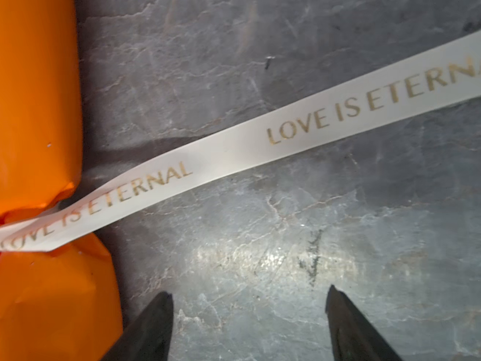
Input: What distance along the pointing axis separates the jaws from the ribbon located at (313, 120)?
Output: Around 2.7 inches forward.
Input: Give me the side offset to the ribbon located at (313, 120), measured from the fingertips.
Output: Roughly 1.4 inches right for the ribbon located at (313, 120).
